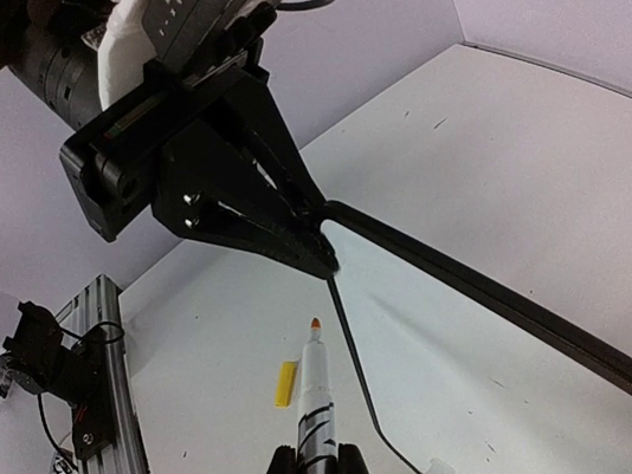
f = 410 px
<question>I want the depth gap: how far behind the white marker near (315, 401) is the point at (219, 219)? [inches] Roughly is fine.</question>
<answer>approximately 3 in</answer>
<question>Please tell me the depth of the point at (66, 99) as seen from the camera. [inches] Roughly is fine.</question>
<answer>approximately 6 in</answer>
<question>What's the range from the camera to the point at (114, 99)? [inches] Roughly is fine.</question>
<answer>approximately 5 in</answer>
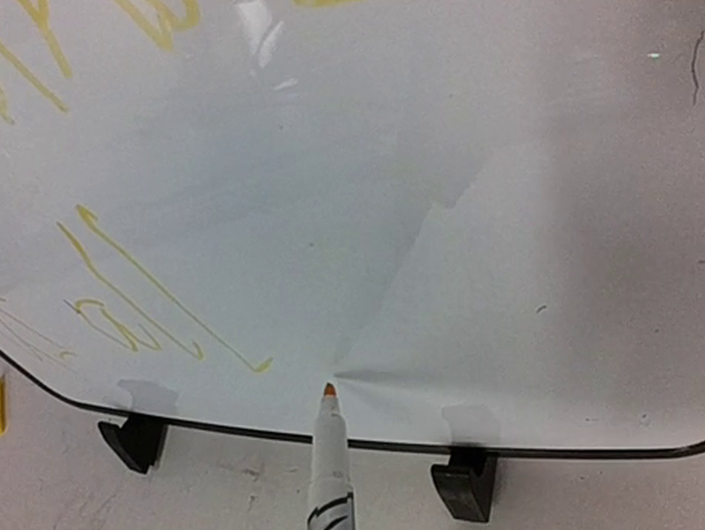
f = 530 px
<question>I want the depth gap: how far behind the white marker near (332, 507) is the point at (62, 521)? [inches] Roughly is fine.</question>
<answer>approximately 6 in</answer>
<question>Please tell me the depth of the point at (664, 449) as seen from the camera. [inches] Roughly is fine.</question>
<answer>approximately 5 in</answer>
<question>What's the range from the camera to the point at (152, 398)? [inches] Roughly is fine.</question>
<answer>approximately 8 in</answer>
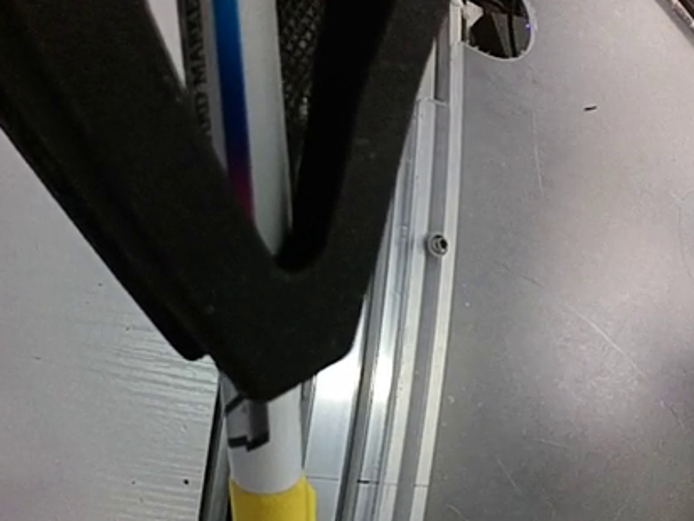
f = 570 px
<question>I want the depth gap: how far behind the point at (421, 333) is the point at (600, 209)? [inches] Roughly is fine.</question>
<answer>approximately 4 in</answer>
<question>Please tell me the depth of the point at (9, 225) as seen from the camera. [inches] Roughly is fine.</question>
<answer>approximately 9 in</answer>
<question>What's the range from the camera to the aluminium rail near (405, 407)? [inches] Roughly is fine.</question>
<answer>approximately 11 in</answer>
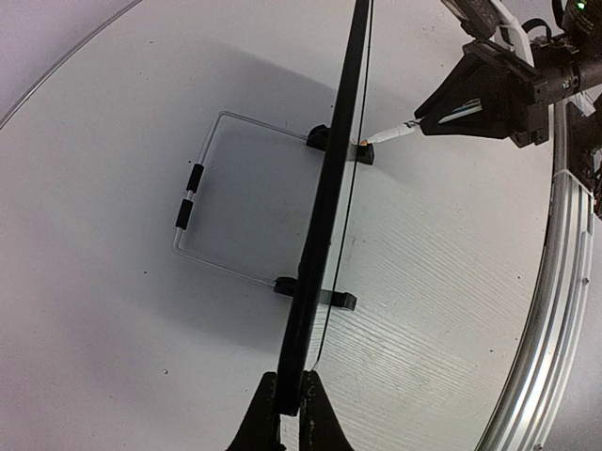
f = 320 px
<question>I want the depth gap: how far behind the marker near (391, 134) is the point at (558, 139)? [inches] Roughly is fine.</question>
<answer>approximately 6 in</answer>
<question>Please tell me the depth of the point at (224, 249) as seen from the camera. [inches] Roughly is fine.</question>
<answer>approximately 11 in</answer>
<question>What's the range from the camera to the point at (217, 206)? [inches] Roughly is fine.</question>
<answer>approximately 12 in</answer>
